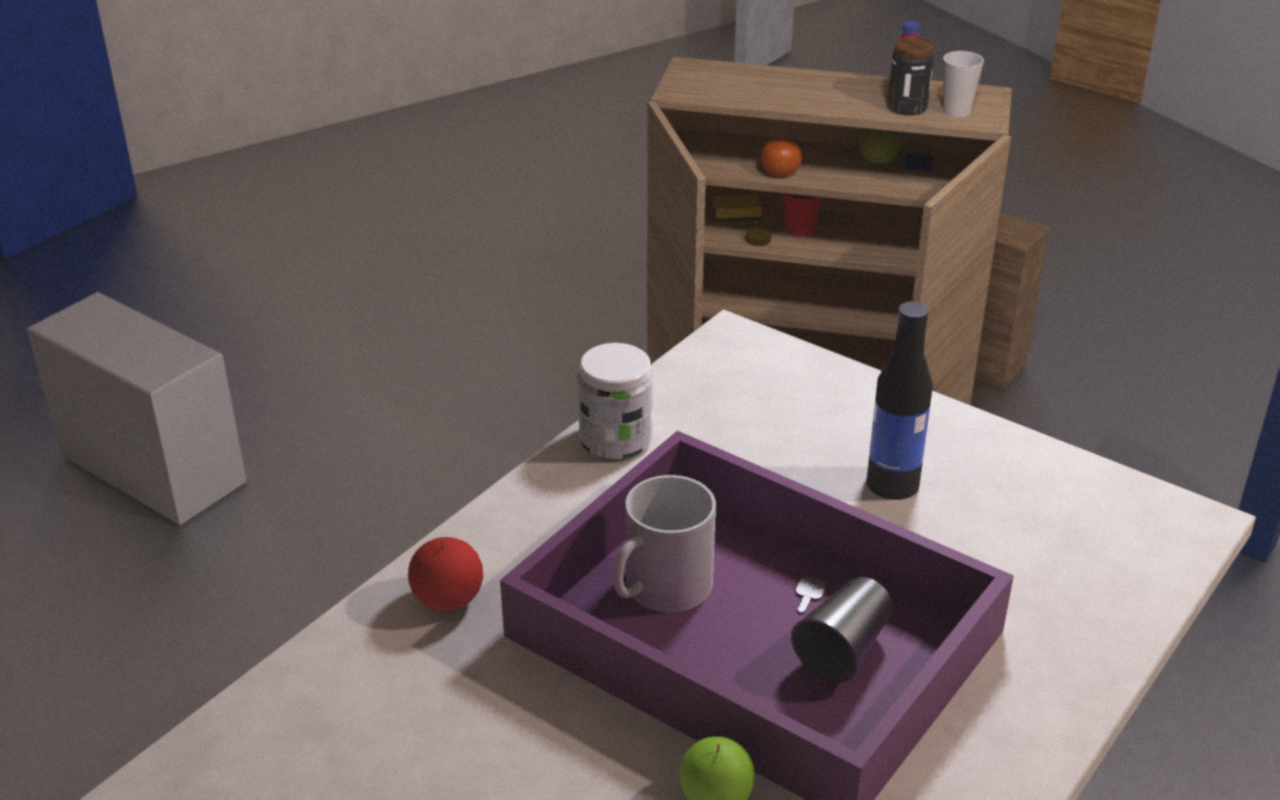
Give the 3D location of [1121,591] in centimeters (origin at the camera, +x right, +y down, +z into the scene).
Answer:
(49.7, 19.8, 160.9)

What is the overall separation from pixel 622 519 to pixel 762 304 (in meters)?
1.558

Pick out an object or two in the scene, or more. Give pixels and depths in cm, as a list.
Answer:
- cup (851, 620): 147.3 cm
- jar (615, 401): 173.2 cm

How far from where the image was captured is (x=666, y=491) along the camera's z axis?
5.243ft

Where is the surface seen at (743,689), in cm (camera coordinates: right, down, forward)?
(9.9, 27.7, 149.3)

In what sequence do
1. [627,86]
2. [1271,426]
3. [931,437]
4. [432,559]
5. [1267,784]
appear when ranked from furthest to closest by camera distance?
1. [627,86]
2. [1271,426]
3. [1267,784]
4. [931,437]
5. [432,559]

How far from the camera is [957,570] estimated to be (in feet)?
5.055

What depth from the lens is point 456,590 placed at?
1546 millimetres

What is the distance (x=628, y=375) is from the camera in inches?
68.12

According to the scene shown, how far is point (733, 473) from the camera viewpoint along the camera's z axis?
1668mm

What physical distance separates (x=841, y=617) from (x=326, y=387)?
2184mm

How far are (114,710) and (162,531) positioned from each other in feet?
1.549

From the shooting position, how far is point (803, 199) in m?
3.014

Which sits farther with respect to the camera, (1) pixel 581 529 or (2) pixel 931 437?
(2) pixel 931 437

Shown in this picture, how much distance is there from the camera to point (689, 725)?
56.67 inches

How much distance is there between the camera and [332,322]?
3.670m

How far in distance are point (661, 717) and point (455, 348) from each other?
7.240 ft

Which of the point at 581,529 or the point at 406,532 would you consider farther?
the point at 406,532
